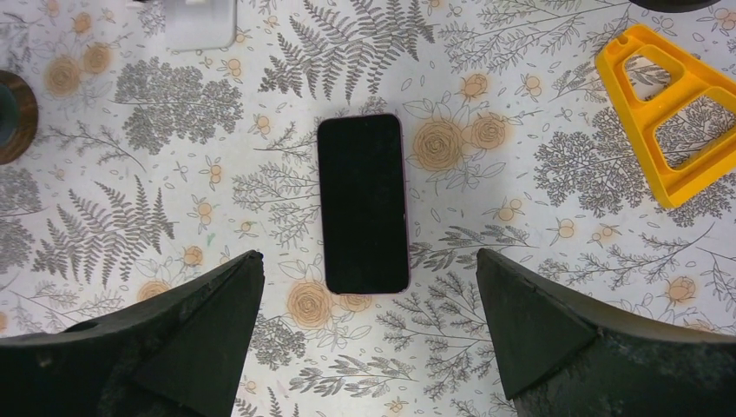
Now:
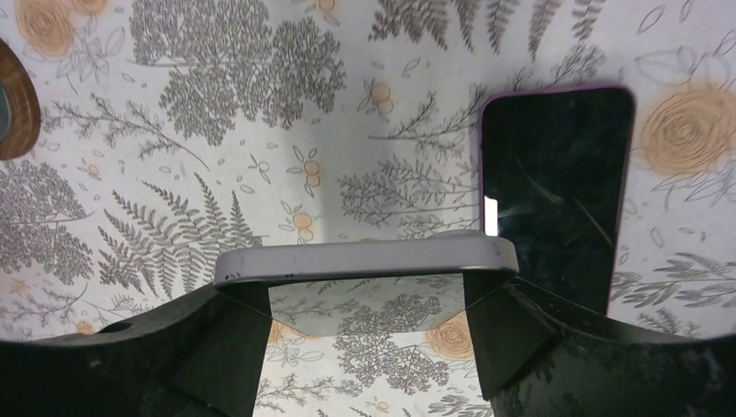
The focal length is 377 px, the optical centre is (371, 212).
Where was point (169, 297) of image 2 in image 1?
[88, 282]
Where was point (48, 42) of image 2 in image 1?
[60, 88]
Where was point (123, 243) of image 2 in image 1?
[64, 232]
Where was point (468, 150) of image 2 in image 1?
[314, 157]
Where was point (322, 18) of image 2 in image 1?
[232, 79]
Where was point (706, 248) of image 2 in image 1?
[465, 221]
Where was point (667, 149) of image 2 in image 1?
[429, 155]
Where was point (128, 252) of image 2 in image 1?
[65, 240]
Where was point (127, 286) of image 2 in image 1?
[53, 272]
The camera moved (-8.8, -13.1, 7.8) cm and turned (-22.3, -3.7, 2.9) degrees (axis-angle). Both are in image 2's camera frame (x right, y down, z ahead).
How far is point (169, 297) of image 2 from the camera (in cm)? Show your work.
In image 1: (88, 282)
Lens distortion: small
Corrected for the turn = (88, 282) rotated by (22.3, 3.7, -2.9) degrees = (125, 147)
Disparity in y = 147 − 297 = -150 px
Pixels from centre = 147 − 212 = -65 px
Depth = (focal length × move down − pixels from centre × move ahead) / disparity = (377 × (-13.1) − (-65) × 7.8) / (-150) = (-4938.7 − (-507)) / (-150) = -4431.7 / (-150) = 29.5 cm
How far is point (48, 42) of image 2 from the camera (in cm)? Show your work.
In image 1: (60, 88)
Lens distortion: small
Corrected for the turn = (60, 88) rotated by (22.3, 3.7, -2.9) degrees = (25, -75)
Disparity in y = -75 − 42 = -117 px
Pixels from centre = -75 − 212 = -287 px
Depth = (focal length × move down − pixels from centre × move ahead) / disparity = (377 × (-13.1) − (-287) × 7.8) / (-117) = (-4938.7 − (-2238.6)) / (-117) = -2700.1 / (-117) = 23.1 cm
